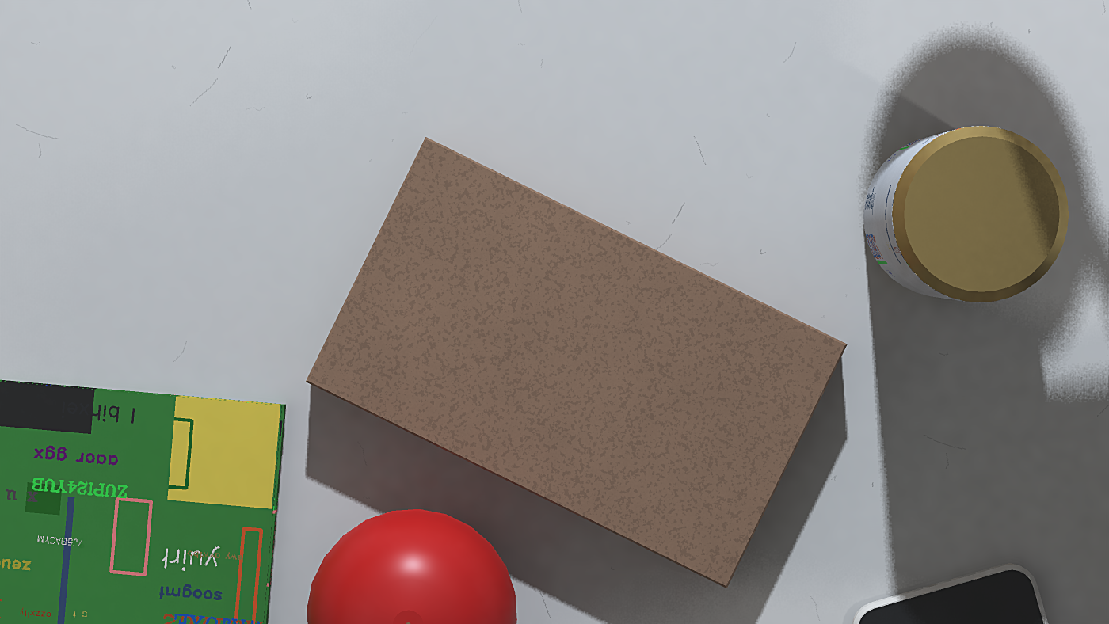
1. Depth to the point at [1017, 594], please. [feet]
around 4.4 feet
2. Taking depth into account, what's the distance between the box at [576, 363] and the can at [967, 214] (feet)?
around 0.6 feet
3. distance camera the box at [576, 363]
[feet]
around 4.4 feet
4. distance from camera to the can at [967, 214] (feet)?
around 4.1 feet
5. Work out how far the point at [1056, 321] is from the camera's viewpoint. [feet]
around 4.5 feet
